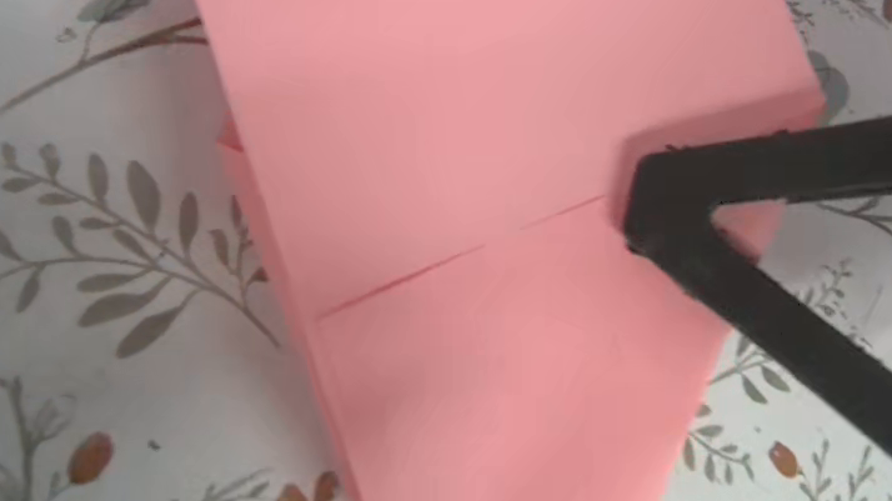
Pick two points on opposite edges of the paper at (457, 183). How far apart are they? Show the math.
Physical size ≈ 11.5 cm
Opposite edges: (265, 254), (803, 56)
Size in pixels = √((803 − 265)² + (254 − 56)²) = 573 px
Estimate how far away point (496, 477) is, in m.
0.150
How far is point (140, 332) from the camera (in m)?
0.149
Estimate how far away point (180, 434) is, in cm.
14.9
